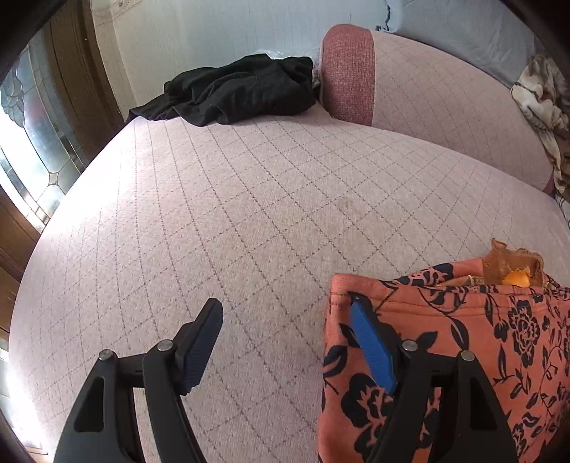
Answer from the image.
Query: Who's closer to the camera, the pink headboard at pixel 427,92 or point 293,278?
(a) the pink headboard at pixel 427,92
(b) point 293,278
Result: b
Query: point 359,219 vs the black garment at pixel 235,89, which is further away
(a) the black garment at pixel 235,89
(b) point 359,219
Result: a
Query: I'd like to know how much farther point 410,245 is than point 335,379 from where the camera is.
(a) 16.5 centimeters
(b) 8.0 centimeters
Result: b
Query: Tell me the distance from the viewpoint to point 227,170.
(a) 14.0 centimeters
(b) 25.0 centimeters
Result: b
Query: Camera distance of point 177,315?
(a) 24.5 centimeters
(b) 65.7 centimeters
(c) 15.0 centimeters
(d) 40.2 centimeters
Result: c
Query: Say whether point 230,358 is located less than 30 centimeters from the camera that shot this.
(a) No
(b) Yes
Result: b
